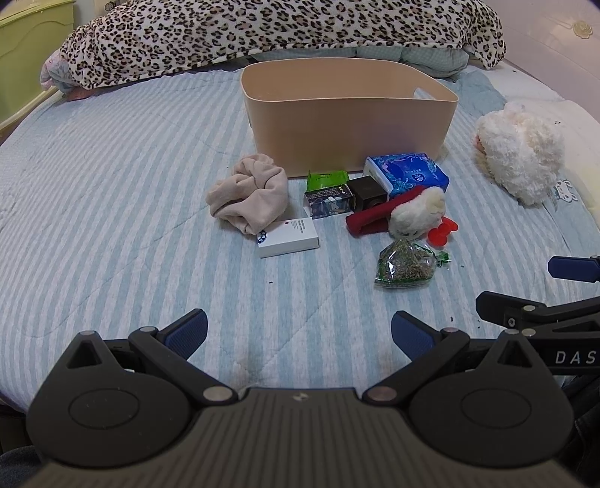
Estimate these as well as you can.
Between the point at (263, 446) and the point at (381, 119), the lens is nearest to the point at (263, 446).
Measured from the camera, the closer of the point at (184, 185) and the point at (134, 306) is the point at (134, 306).
